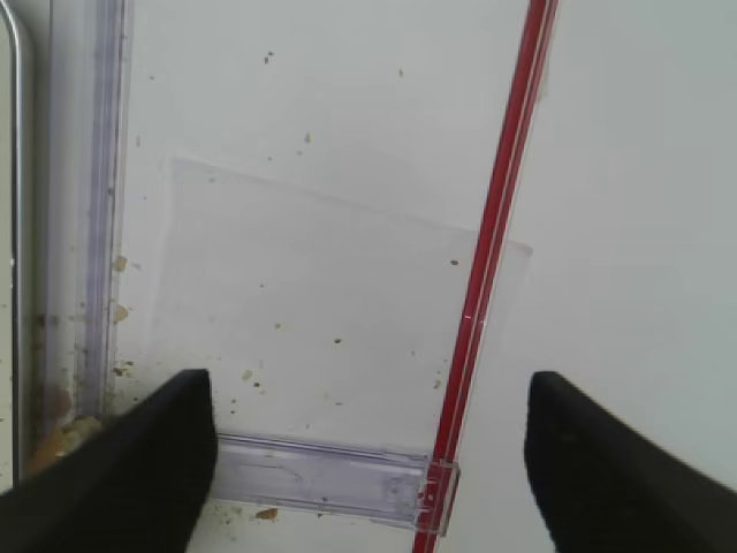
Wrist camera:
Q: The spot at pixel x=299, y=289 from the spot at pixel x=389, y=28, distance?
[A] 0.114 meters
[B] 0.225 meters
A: [A]
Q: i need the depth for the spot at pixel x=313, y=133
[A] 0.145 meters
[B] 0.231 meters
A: [B]
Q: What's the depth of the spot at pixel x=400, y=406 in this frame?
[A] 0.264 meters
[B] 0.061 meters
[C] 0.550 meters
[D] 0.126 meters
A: [A]
